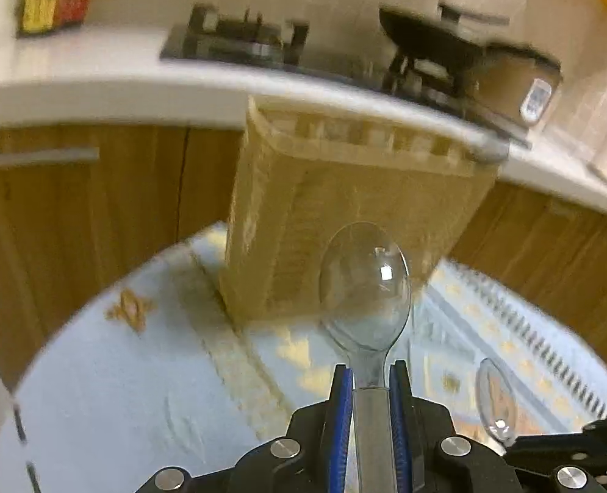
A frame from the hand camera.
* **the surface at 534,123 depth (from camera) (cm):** 95
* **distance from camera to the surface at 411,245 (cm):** 28
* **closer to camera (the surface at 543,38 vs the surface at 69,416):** surface at 69,416
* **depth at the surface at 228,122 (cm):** 41
